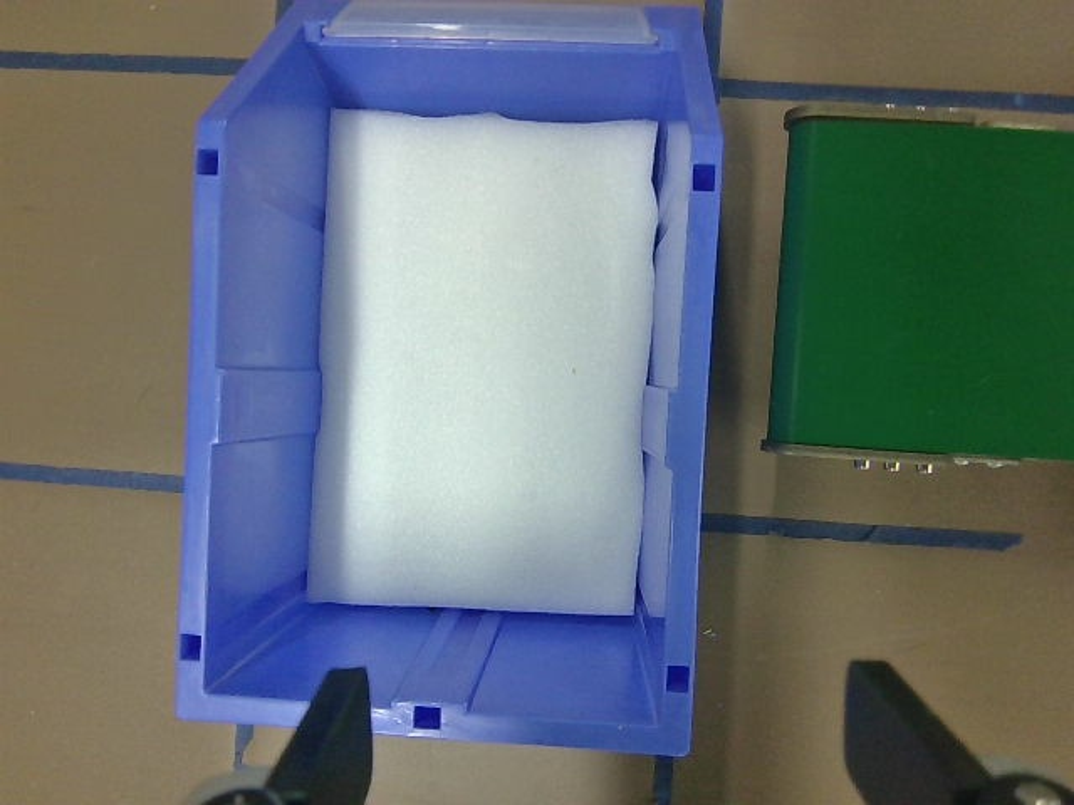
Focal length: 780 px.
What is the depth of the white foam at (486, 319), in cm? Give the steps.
Real span: about 24.7 cm
Edge pixels: (472, 607), (496, 116)
Span in pixels = sqrt((496 - 472)^2 + (607 - 116)^2) = 492 px
Distance from the camera = focal length * real span / span in pixels = 780 * 24.7 / 492 = 39.2 cm
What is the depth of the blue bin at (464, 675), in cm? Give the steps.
Real span: about 30.0 cm
Edge pixels: (428, 735), (464, 43)
Span in pixels = sqrt((464 - 428)^2 + (735 - 43)^2) = 693 px
Distance from the camera = focal length * real span / span in pixels = 780 * 30.0 / 693 = 33.8 cm
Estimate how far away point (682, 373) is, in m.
0.28
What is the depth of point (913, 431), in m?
0.34
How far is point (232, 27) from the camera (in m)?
0.43
